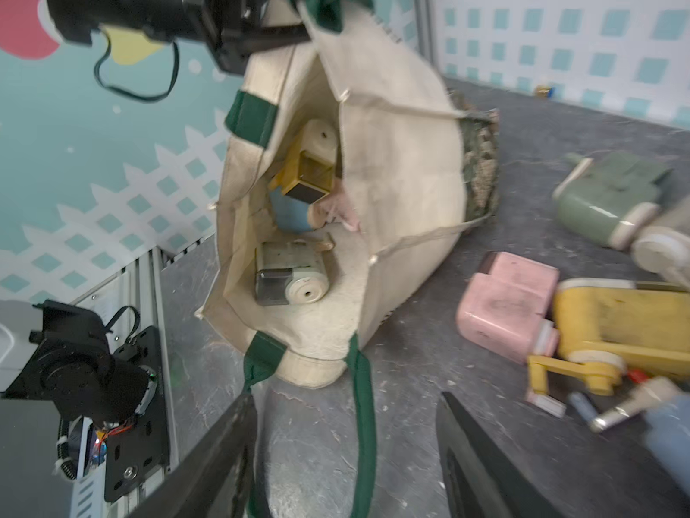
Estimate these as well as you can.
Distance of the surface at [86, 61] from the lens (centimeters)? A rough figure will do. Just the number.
43

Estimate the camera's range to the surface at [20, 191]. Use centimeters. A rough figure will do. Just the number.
47

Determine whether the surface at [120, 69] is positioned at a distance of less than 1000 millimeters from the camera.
yes

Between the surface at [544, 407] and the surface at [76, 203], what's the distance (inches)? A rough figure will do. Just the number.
28

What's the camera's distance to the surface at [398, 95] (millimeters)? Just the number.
237

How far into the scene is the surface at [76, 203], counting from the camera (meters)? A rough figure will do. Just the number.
0.51

